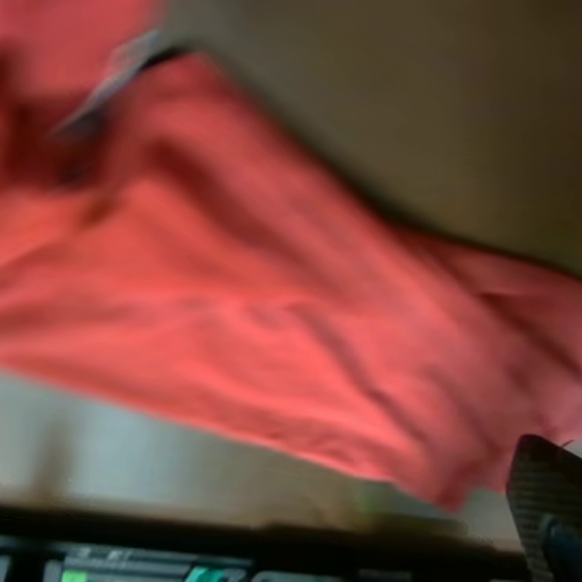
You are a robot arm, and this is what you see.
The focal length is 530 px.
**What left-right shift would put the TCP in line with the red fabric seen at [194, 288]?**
Left 25 millimeters.

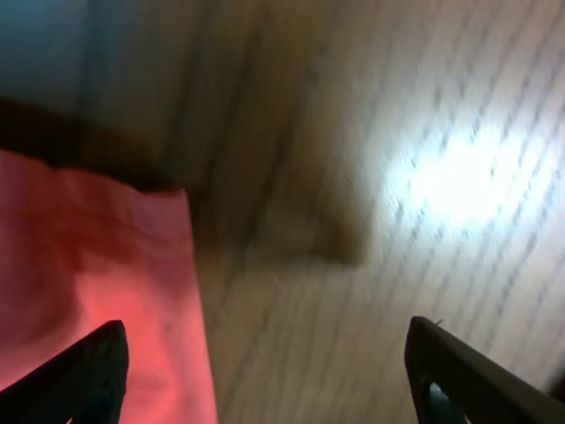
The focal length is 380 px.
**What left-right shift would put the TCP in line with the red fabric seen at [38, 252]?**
Left 63 millimeters.

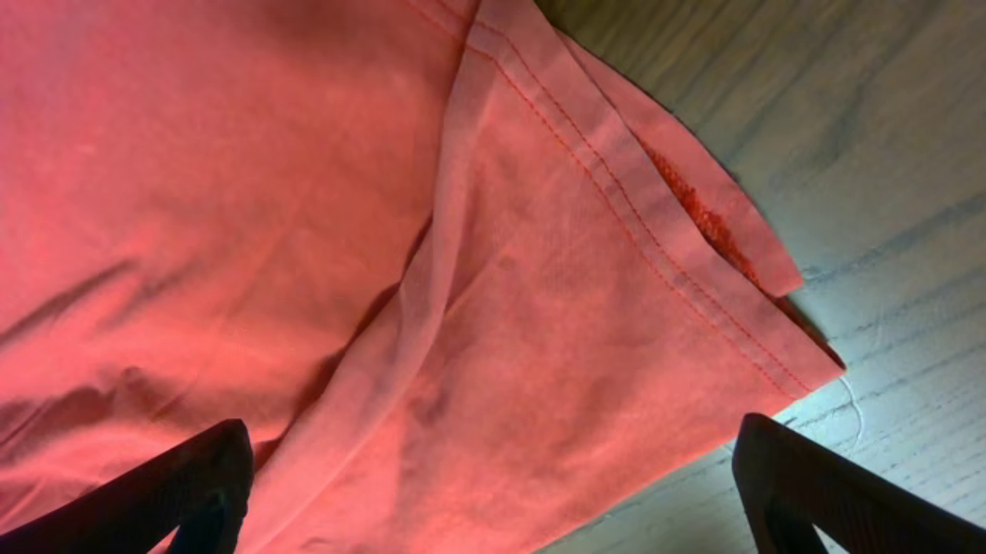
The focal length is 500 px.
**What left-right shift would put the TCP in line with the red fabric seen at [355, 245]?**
Left 51 millimeters.

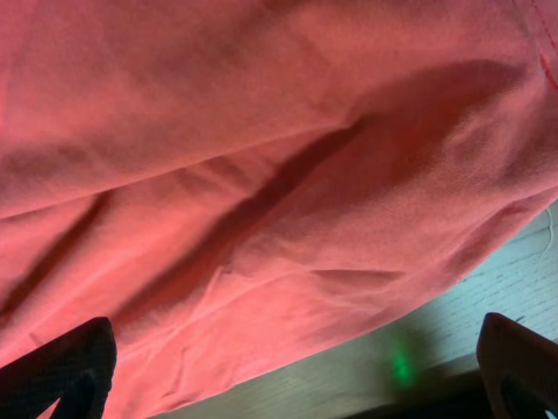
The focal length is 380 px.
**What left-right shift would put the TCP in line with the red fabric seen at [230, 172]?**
Left 31 millimeters.

